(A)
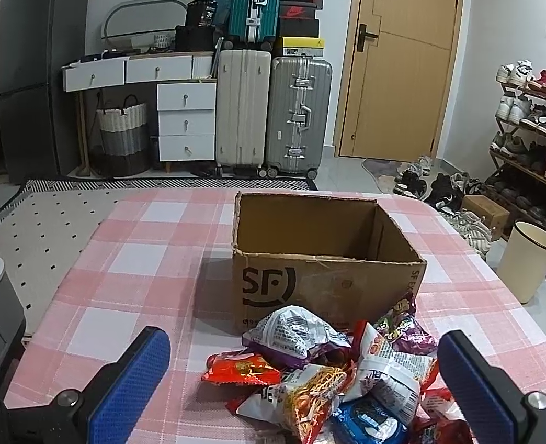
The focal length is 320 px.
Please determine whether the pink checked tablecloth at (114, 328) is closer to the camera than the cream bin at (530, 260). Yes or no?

Yes.

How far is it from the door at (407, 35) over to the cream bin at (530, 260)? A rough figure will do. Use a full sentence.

The cream bin at (530, 260) lies at a distance from the door at (407, 35) of about 1.9 metres.

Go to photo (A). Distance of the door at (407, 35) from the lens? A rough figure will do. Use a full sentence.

The z-distance from the camera to the door at (407, 35) is 2.0 metres.

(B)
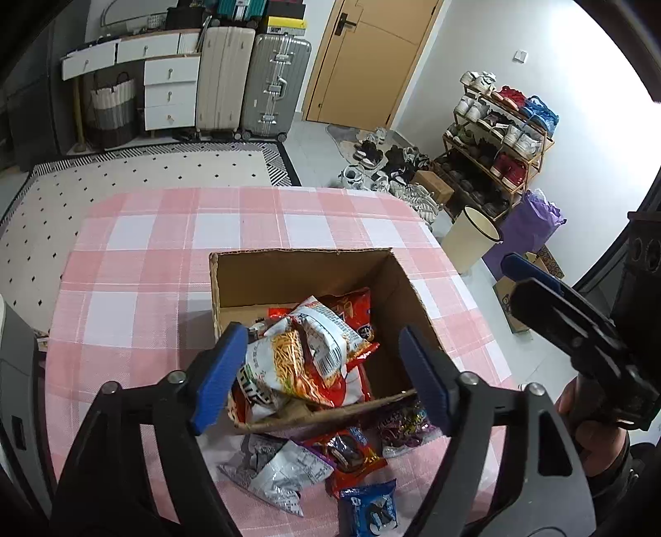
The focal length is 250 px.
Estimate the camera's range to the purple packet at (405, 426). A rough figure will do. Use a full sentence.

The purple packet at (405, 426) has a depth from the camera of 0.2 metres.

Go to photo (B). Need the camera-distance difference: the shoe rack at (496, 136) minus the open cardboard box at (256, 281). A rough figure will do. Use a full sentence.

The depth offset of the shoe rack at (496, 136) relative to the open cardboard box at (256, 281) is 0.9 metres.

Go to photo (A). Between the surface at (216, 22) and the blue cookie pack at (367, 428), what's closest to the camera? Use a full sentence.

Comparing the surface at (216, 22) with the blue cookie pack at (367, 428), the nearer to the camera is the blue cookie pack at (367, 428).

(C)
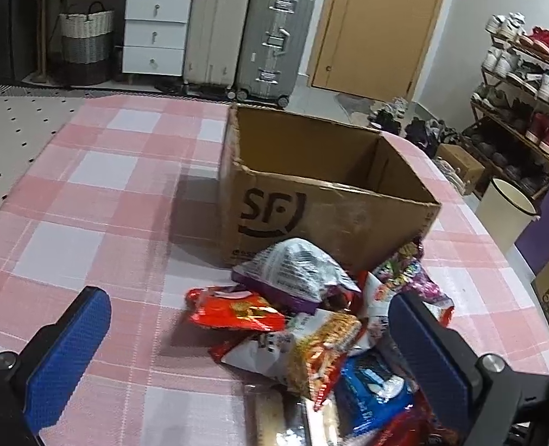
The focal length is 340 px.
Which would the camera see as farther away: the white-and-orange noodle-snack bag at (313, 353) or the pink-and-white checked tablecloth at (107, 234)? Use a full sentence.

Looking at the white-and-orange noodle-snack bag at (313, 353) and the pink-and-white checked tablecloth at (107, 234), the one further back is the pink-and-white checked tablecloth.

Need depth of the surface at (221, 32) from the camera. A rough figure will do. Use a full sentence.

Looking through the camera, the surface at (221, 32) is about 1.5 metres away.

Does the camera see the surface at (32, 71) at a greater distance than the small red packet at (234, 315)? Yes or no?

Yes.

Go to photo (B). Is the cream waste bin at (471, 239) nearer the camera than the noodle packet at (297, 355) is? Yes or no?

No.

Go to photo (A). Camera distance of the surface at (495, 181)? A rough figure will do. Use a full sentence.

The depth of the surface at (495, 181) is 1.6 metres.

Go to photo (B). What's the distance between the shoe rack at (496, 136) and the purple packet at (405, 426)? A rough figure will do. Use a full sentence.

Between the shoe rack at (496, 136) and the purple packet at (405, 426), the distance is 1.6 metres.

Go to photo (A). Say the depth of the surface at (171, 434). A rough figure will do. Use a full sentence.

The photo places the surface at (171, 434) at a depth of 0.2 metres.

